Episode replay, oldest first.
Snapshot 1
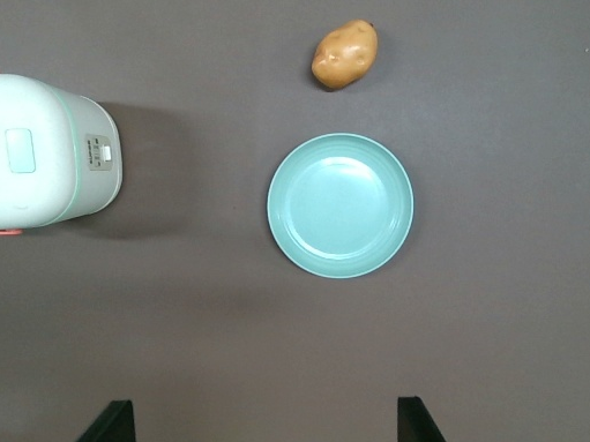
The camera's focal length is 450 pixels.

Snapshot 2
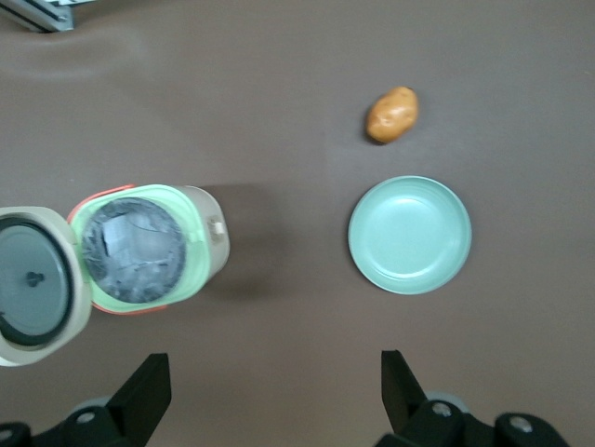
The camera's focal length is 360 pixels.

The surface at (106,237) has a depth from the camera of 45.4cm.
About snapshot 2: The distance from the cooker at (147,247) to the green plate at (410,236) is 40.9cm.
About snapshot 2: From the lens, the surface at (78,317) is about 43.3cm away.
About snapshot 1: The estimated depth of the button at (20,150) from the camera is 45.5cm.
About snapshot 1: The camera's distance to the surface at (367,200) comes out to 61.7cm.
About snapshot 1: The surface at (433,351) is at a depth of 64.7cm.
